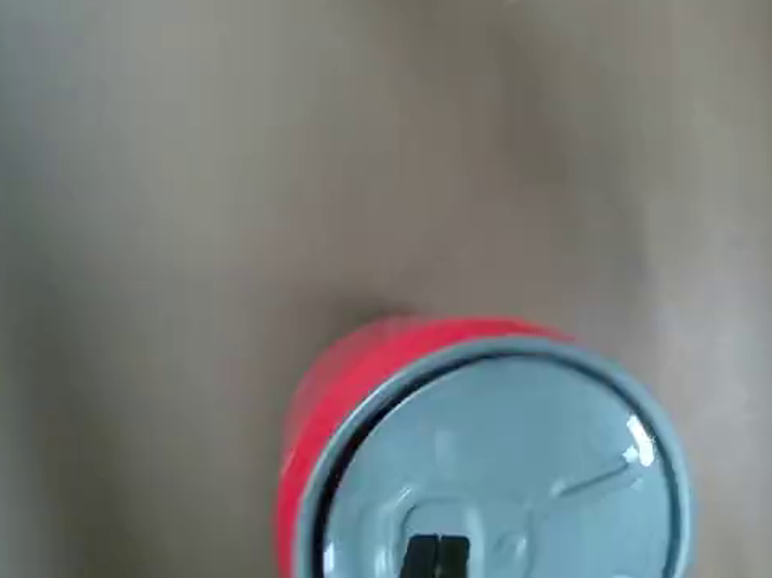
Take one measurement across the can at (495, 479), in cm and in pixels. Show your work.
True size ≈ 16.5 cm
Edges: (281, 470), (688, 488)
Size in the image = √((688 − 281)² + (488 − 470)²) = 407 px
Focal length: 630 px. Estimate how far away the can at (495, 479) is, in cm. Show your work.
Depth = focal length × true size ÷ size in the image = 630 × 16.5 ÷ 407 = 25.5 cm
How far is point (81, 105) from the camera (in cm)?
37.9
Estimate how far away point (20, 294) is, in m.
0.38
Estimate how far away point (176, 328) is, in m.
0.40
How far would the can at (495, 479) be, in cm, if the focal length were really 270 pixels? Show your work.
Depth = focal length × true size ÷ size in the image = 270 × 16.5 ÷ 407 = 10.9 cm
